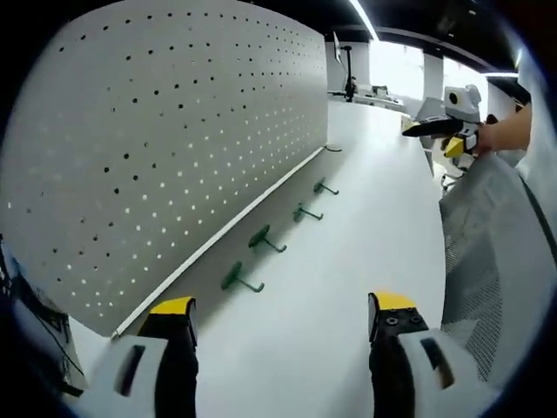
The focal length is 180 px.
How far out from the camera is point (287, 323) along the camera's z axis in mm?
178

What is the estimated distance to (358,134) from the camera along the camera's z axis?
661mm

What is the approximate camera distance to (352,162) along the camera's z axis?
1.515ft

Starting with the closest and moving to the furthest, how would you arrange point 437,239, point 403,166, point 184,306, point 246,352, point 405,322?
point 405,322 → point 184,306 → point 246,352 → point 437,239 → point 403,166

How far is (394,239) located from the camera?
0.820 ft

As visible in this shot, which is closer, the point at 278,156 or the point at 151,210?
the point at 151,210

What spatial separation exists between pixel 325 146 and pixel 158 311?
59.1 centimetres

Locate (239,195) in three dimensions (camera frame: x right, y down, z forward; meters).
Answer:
(-0.068, -0.029, 0.301)

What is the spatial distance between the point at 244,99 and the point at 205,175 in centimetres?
12.7

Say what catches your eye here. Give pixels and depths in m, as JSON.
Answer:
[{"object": "white table", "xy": [348, 261], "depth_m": 0.234}]

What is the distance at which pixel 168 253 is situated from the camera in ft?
0.689

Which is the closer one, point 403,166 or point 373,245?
point 373,245

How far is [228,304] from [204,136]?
21.2 centimetres

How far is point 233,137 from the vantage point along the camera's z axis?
246mm

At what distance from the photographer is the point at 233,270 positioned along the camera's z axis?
0.225 meters

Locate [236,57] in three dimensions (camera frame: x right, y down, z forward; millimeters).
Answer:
(-63, -218, 185)

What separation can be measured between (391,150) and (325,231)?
470mm

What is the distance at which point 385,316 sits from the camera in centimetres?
6.8
